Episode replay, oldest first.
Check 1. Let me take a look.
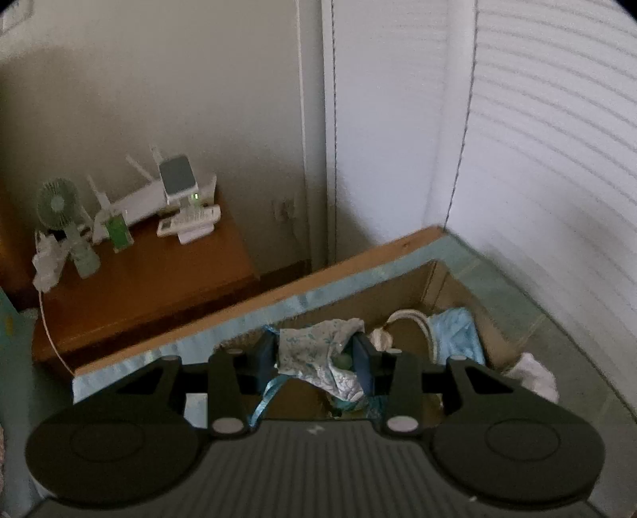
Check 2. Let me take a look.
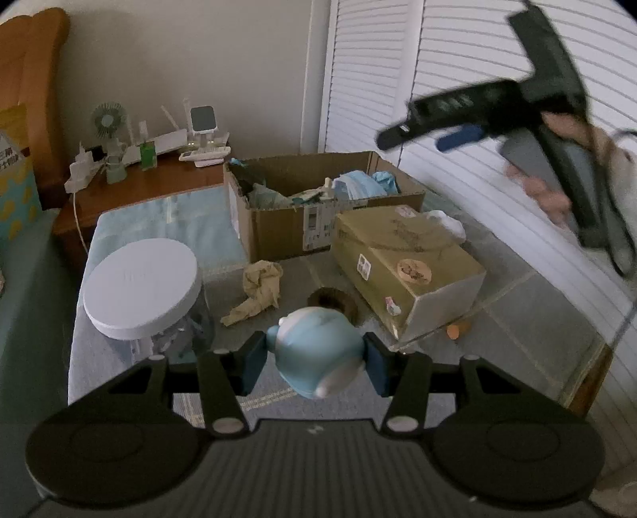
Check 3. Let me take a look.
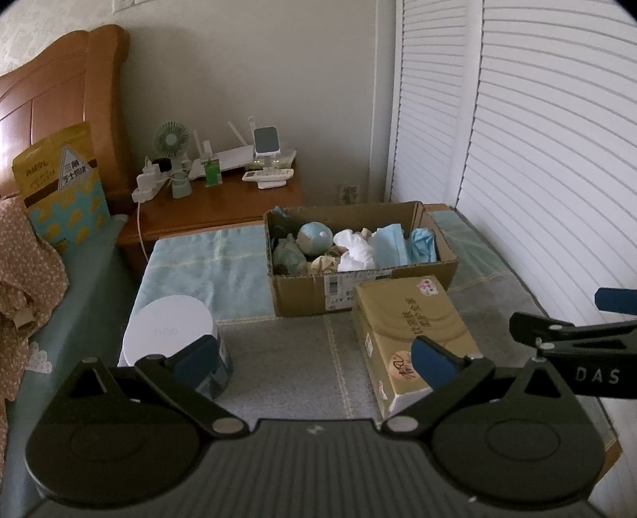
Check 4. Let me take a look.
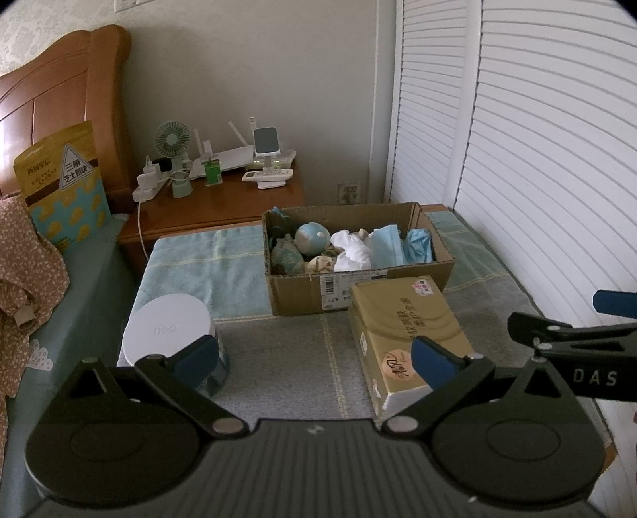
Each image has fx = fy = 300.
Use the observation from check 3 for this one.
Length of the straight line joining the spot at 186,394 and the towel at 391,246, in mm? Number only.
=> 323
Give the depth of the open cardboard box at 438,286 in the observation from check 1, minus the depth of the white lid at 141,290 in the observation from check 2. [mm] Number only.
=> 104
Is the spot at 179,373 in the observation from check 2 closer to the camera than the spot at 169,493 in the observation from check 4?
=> No
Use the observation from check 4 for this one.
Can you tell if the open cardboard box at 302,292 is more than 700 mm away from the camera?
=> No
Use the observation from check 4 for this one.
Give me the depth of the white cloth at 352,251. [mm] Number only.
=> 340
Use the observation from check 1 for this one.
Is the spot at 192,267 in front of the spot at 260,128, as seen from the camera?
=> Yes
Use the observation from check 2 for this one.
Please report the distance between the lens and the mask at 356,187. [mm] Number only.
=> 353
